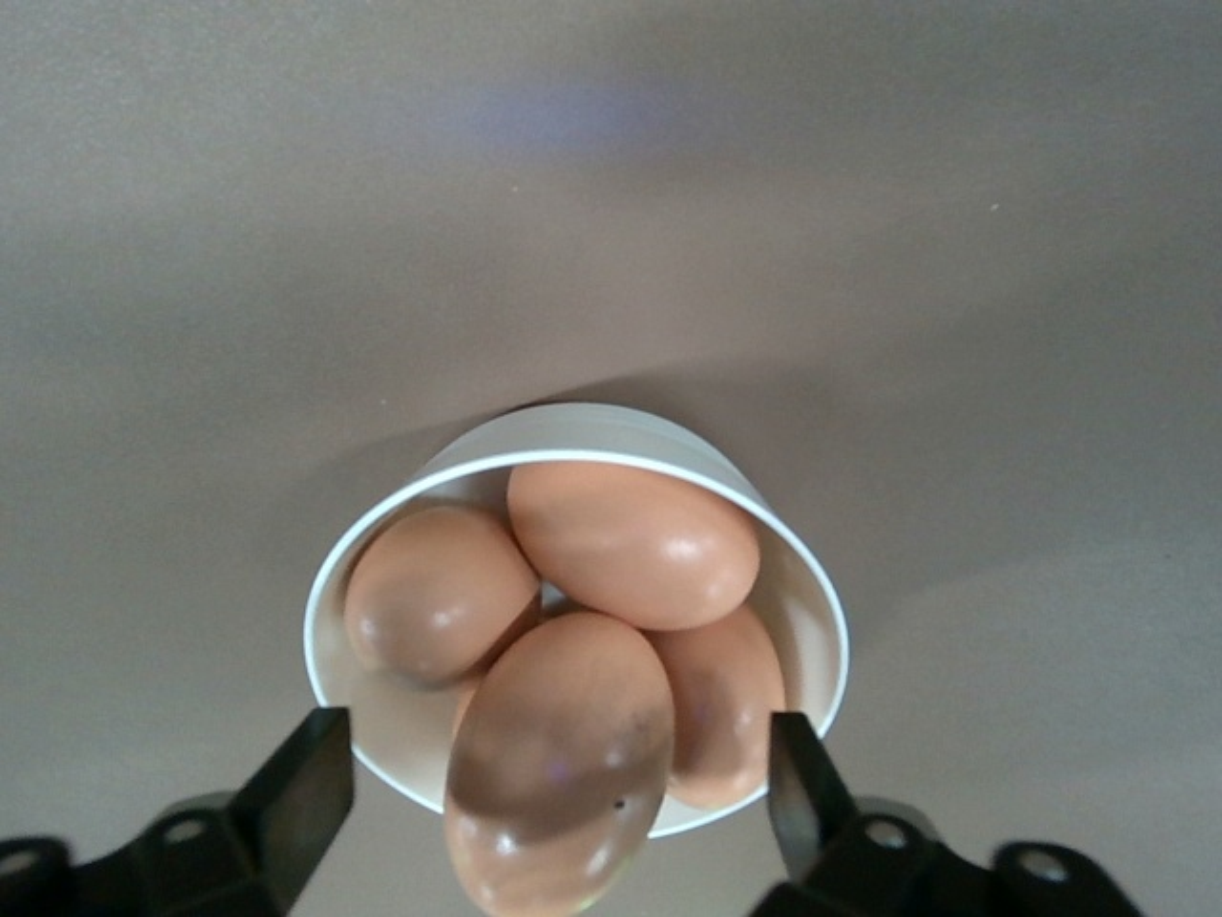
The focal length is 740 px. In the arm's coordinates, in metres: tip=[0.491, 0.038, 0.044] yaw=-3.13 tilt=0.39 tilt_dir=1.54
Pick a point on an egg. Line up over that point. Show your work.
Egg: at (562, 765)
Spot straight below the gripper: (567, 730)
Error right in the picture ≈ 0.001 m
Error up in the picture ≈ 0.013 m (as if seen from straight overhead; perspective puts the point's pixel below the landing spot)
Picture right, in the arm's axes = (cos(yaw), sin(yaw)) = (cos(-3.13), sin(-3.13)) = (-1.000, -0.012)
Picture up, in the arm's axes = (-sin(yaw), cos(yaw)) = (0.012, -1.000)
Move = error right × picture right + error up × picture up = 0.001 × (-1.000, -0.012) + 0.013 × (0.012, -1.000) = (-0.001, -0.013) m
Target = tip + move = (0.491, 0.038) + (-0.001, -0.013) = (0.490, 0.025) m
Distance to move = √((-0.001)² + (-0.013)²) = 0.013 m
Already lined up (within 0.02 m)? 0.013 < 0.02, so yes
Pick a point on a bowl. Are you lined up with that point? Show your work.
Bowl: at (377, 747)
Spot straight below the gripper: (567, 730)
Error right in the picture ≈ -0.049 m
Error up in the picture ≈ -0.019 m
Picture right, in the arm's axes = (cos(yaw), sin(yaw)) = (cos(-3.13), sin(-3.13)) = (-1.000, -0.012)
Picture up, in the arm's axes = (-sin(yaw), cos(yaw)) = (0.012, -1.000)
Move = error right × picture right + error up × picture up = -0.049 × (-1.000, -0.012) + (-0.019) × (0.012, -1.000) = (0.049, 0.020) m
Target = tip + move = (0.491, 0.038) + (0.049, 0.020) = (0.540, 0.058) m
Distance to move = √(0.049² + 0.020²) = 0.053 m
Lined up (within 0.02 m)? 0.053 ≥ 0.02, so no
